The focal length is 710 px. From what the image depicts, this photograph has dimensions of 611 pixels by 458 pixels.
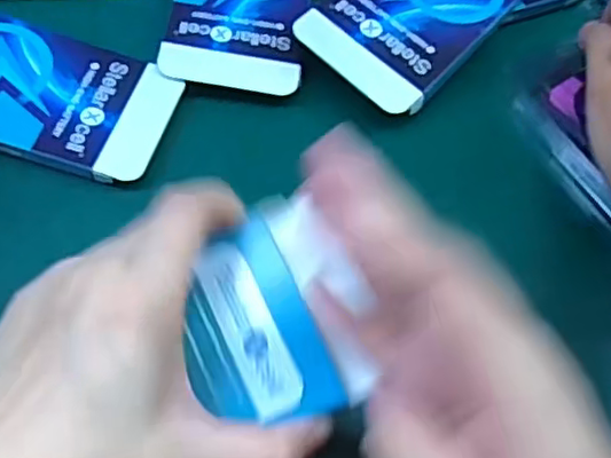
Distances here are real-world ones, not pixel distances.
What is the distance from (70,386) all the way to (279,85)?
222 millimetres

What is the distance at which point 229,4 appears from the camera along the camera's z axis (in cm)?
41.4

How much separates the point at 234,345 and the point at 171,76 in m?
0.18

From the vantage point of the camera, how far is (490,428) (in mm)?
210

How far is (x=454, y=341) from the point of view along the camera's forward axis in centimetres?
21.9

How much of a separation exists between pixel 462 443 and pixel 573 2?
34.2 centimetres

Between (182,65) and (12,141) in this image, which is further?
(182,65)

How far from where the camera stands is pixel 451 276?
223mm

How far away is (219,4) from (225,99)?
66 mm

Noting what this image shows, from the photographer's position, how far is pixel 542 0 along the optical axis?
1.490ft

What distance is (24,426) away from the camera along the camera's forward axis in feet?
0.71

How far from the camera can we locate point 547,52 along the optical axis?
442mm

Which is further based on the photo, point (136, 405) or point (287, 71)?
point (287, 71)

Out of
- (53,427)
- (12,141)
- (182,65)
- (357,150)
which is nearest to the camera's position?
(53,427)

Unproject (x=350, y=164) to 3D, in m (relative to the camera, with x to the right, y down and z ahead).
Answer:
(0.014, -0.021, 0.238)

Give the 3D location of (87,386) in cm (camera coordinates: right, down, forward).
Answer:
(-6.9, 5.0, 21.9)

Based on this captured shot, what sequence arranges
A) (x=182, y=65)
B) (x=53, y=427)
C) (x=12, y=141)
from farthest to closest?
(x=182, y=65)
(x=12, y=141)
(x=53, y=427)

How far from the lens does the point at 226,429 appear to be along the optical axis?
238 millimetres

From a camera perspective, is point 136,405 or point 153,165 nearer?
point 136,405

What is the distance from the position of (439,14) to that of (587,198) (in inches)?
5.07

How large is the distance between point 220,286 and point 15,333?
7.7 centimetres

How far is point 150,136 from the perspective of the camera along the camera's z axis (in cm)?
36.1

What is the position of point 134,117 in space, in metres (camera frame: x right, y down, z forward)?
(-0.089, -0.058, 0.364)
